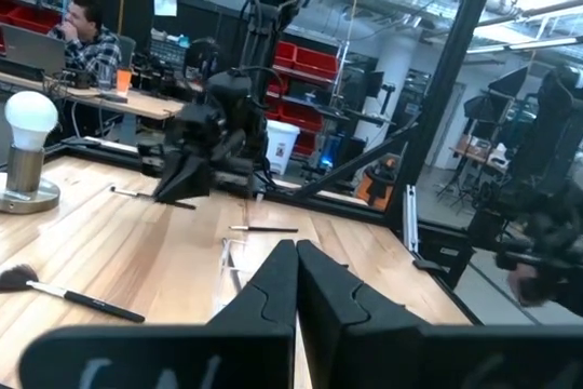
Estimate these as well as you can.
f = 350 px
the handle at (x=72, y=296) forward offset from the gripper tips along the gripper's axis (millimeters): 190
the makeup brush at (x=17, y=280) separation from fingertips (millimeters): 354
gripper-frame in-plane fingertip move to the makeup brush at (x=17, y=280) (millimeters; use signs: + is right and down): -257, 140
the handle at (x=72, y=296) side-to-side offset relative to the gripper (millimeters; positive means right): -198
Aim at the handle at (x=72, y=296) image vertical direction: down
